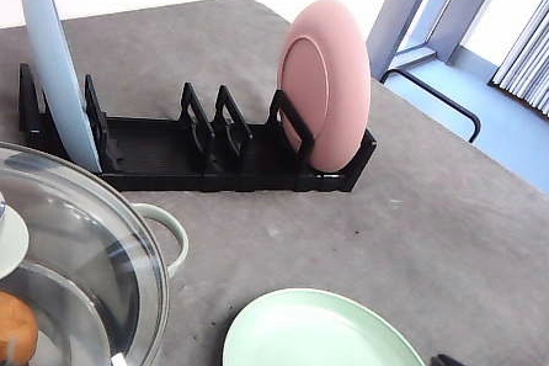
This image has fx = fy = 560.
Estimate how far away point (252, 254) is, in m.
0.608
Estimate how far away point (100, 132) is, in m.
0.588
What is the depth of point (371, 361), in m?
0.543
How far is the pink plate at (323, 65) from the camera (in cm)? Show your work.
Actual span ≈ 17.8 cm
Edge pixels: (301, 13), (356, 150)
Span in the image = √((356 − 301)² + (150 − 13)²) = 148 px
Distance from the camera = focal length × actual span / span in the image = 560 × 17.8 / 148 = 67.4 cm
